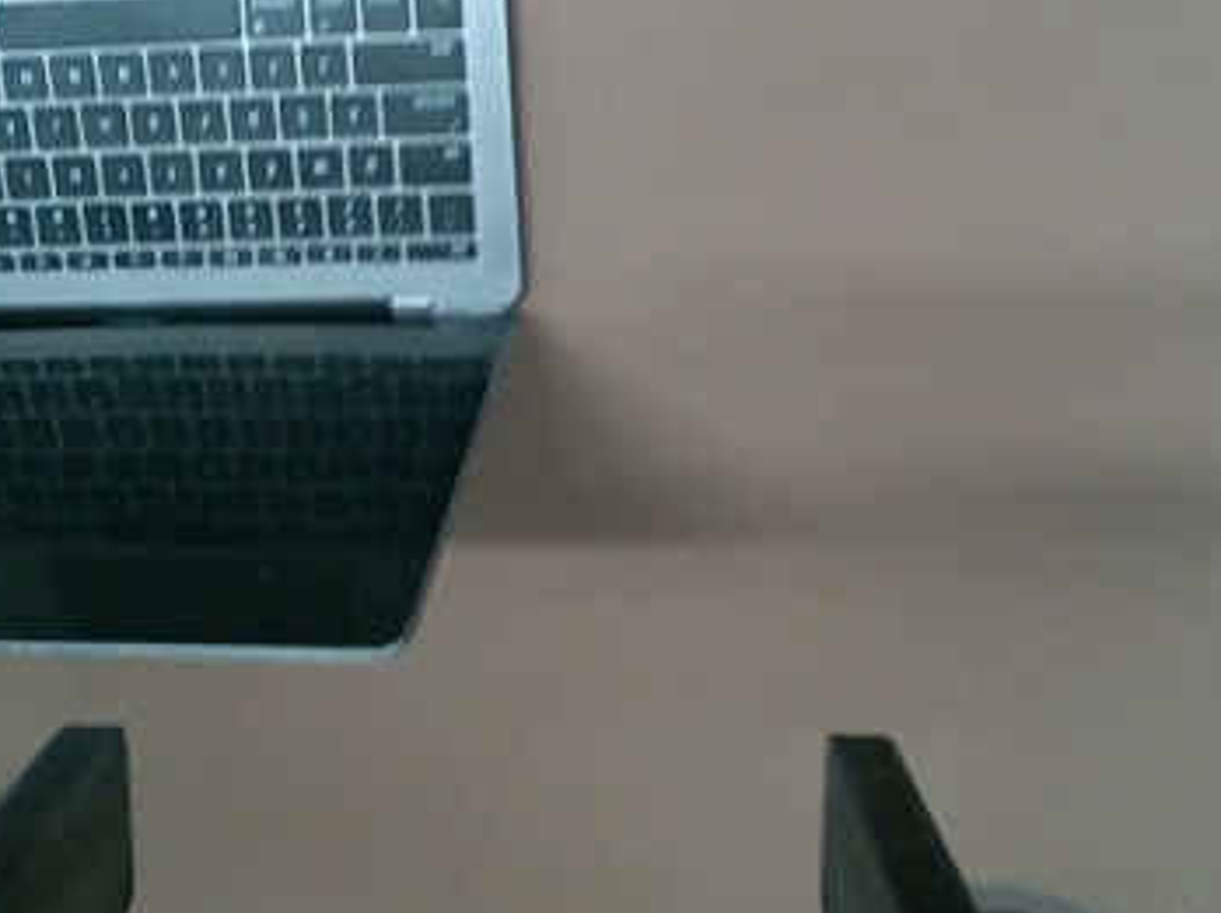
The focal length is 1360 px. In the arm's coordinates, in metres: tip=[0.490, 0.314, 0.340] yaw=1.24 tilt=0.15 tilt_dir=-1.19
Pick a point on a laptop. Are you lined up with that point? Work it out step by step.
Laptop: pixel (117, 68)
Spot straight below the gripper: (641, 249)
Gap right in the picture ≈ -0.192 m
Gap up in the picture ≈ 0.068 m
Picture right, in the arm's axes = (cos(yaw), sin(yaw)) = (cos(1.24), sin(1.24)) = (0.325, 0.946)
Picture up, in the arm's axes = (-sin(yaw), cos(yaw)) = (-0.946, 0.325)
Move = gap right × picture right + gap up × picture up = -0.192 × (0.325, 0.946) + 0.068 × (-0.946, 0.325) = (-0.127, -0.160) m
Goal = tip + move = (0.490, 0.314) + (-0.127, -0.160) = (0.363, 0.154) m
Length of the move = √((-0.127)² + (-0.160)²) = 0.204 m
Lined up (within 0.02 m)? 0.204 ≥ 0.02, so no
